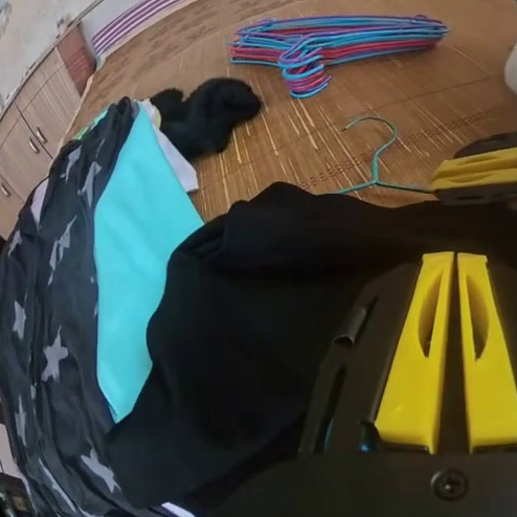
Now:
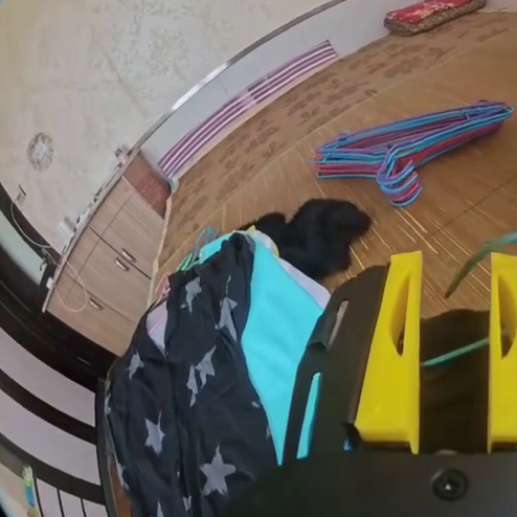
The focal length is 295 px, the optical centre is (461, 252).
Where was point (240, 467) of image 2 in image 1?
[71, 349]
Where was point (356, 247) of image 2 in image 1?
[238, 131]
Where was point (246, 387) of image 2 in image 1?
[89, 260]
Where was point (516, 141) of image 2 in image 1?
[442, 63]
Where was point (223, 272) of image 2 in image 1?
[100, 136]
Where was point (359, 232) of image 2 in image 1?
[246, 116]
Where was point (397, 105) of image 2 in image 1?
[338, 8]
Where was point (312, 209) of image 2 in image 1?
[206, 85]
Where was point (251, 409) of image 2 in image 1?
[88, 285]
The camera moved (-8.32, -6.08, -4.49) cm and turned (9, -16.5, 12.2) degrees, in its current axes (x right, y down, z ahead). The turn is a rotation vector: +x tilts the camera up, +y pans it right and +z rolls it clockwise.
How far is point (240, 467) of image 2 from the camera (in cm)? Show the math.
In image 1: (71, 349)
Lens distortion: too large to triangulate
Depth ≈ 29.3 cm
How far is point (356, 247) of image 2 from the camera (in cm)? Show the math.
In image 1: (238, 131)
Lens distortion: too large to triangulate
Depth ≈ 63.3 cm
